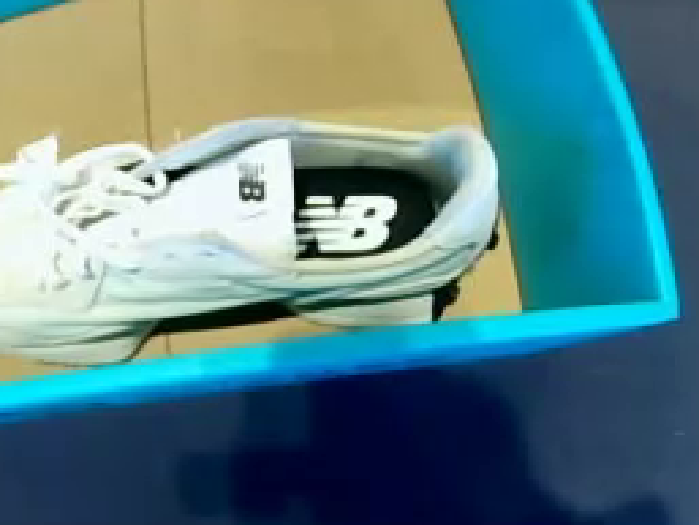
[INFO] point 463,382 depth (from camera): 32.6 centimeters.
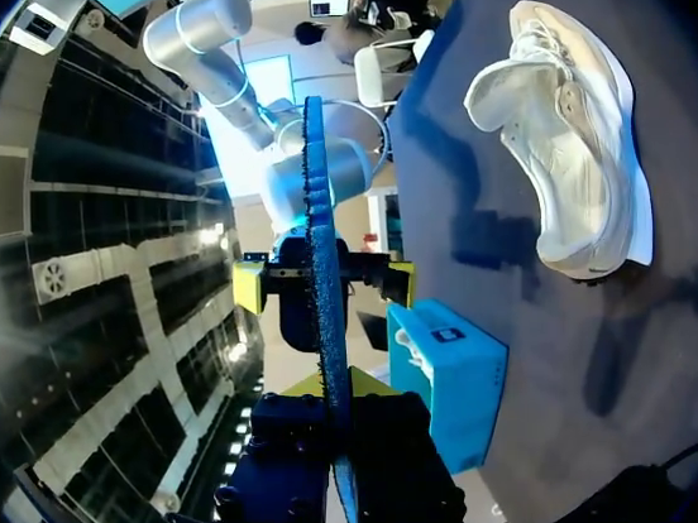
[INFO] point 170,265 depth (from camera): 402.4 centimeters.
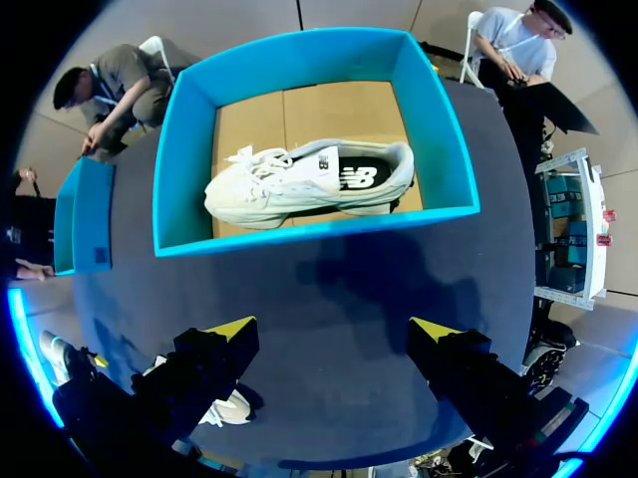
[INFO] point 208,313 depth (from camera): 32.4 centimeters.
